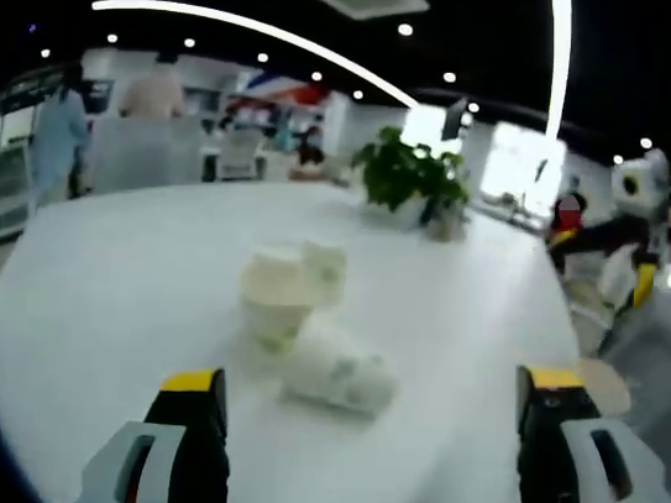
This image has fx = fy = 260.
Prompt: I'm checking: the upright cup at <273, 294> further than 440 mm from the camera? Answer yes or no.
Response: No.

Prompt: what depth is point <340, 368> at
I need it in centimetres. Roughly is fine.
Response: Around 18 cm.

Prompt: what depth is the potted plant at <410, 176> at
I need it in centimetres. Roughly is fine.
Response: Around 71 cm.

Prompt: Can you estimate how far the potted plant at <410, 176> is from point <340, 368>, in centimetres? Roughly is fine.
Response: Straight line: 65 cm.

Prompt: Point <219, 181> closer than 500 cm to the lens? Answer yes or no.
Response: Yes.

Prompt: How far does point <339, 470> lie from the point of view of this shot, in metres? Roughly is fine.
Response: Maybe 0.14 m.

